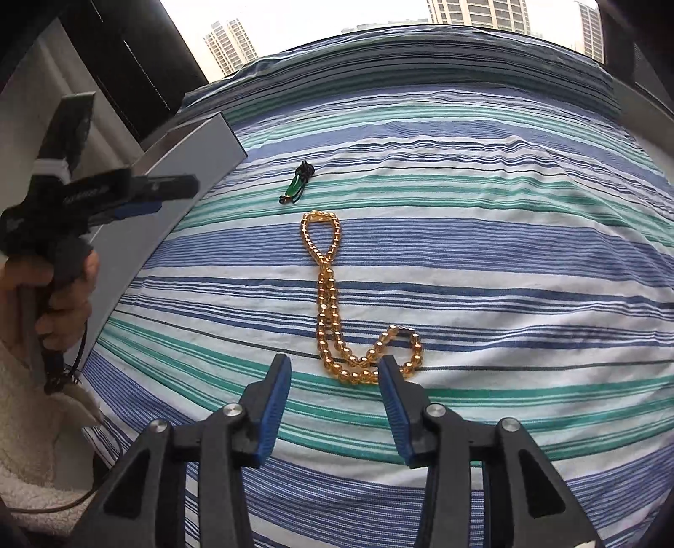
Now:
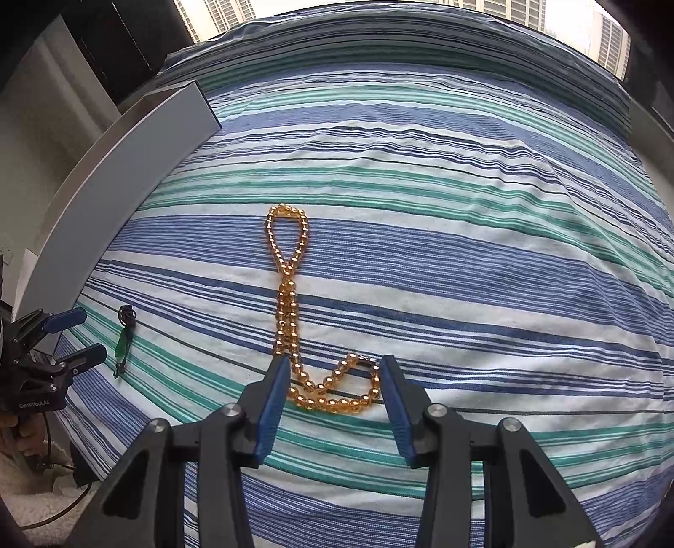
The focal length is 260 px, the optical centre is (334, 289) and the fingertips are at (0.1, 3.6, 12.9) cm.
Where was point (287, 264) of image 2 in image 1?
[324, 258]
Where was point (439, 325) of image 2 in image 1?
[468, 293]
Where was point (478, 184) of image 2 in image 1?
[485, 177]
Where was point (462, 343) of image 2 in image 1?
[492, 306]
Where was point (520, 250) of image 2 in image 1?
[530, 225]
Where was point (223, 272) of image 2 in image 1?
[263, 272]
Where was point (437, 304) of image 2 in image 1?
[464, 276]
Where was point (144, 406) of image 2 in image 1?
[180, 405]
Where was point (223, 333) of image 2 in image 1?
[265, 324]
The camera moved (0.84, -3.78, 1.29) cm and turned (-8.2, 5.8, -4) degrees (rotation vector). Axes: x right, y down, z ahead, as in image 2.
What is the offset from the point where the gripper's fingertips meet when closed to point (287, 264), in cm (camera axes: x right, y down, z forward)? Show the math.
Same point in image 1: (324, 258)
Lens distortion: small
Without the rotation = (324, 258) rotated by (8.2, -5.8, 4) degrees = (300, 217)
Shift in y = 217 - 264 = -47 px
Pixels from centre = 217 - 289 = -72 px
Depth = (focal length * move down - pixels from centre * move ahead) / shift = (260 * (-3.78) - (-72) * 1.29) / (-47) = (-982.8 - (-92.88)) / (-47) = -889.92 / (-47) = 18.9 cm
Right of the camera = (x - centre x) * depth / focal length = (287 - 334) * 18.9 / 260 = -3.4 cm
Down from the camera = (y - centre y) * depth / focal length = (264 - 289) * 18.9 / 260 = -1.8 cm
Offset = (right, down, depth) - fingertips = (-3.4, -1.8, 18.9) - (0.1, 3.6, 12.9) = (-3.5, -5.4, 6.0) cm
If I closed now, would that point be between the fingertips? no
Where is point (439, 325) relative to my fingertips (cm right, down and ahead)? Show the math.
Same point in image 1: (468, 293)
Lens distortion: small
Without the rotation = (468, 293) rotated by (8.2, -5.8, 4) degrees = (438, 264)
Shift in y = 264 - 325 = -61 px
Pixels from centre = 264 - 289 = -25 px
Depth = (focal length * move down - pixels from centre * move ahead) / shift = (260 * (-3.78) - (-25) * 1.29) / (-61) = (-982.8 - (-32.25)) / (-61) = -950.55 / (-61) = 15.6 cm
Right of the camera ≈ 6.7 cm
Down from the camera ≈ 2.3 cm
Offset = (right, down, depth) - fingertips = (6.7, 2.3, 15.6) - (0.1, 3.6, 12.9) = (6.6, -1.3, 2.7) cm
If I closed now, would that point be between the fingertips? no
